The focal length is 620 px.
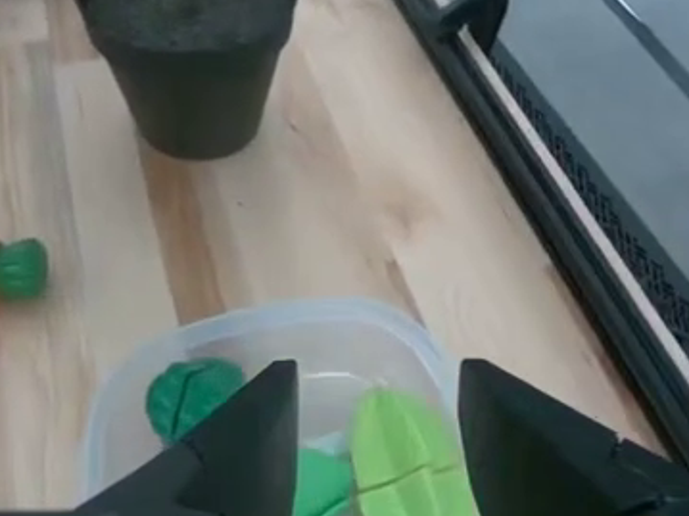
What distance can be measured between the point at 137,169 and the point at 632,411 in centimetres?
32.2

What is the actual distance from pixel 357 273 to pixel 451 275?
57 mm

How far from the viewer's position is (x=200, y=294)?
34.6 centimetres

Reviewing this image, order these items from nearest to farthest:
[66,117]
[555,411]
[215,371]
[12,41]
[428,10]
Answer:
[555,411]
[215,371]
[66,117]
[12,41]
[428,10]

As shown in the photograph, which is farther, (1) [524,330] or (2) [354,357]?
(1) [524,330]

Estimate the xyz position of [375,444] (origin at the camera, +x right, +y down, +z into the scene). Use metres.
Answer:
(0.013, 0.081, 0.269)

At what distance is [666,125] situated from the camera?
6.076ft

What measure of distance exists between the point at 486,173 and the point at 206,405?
25.4 centimetres

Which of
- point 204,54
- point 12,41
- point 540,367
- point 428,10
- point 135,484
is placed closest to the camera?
point 135,484

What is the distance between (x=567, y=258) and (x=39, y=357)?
0.304 meters

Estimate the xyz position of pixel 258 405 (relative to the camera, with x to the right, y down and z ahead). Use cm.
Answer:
(-1.2, 2.0, 8.4)

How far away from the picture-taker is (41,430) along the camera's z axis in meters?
0.292

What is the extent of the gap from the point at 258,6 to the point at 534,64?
1758 millimetres

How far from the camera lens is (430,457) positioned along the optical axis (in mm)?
262

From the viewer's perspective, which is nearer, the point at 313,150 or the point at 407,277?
the point at 407,277

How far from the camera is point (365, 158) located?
0.420 meters

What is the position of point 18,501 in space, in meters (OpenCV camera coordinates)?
(-0.148, 0.111, 0.273)

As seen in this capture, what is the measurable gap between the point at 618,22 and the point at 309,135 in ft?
6.769

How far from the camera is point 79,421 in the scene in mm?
297

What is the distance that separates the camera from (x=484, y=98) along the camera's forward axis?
17.75 inches

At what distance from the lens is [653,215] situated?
163.8 centimetres

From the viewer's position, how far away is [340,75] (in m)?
0.463

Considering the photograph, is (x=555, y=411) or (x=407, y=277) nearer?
(x=555, y=411)
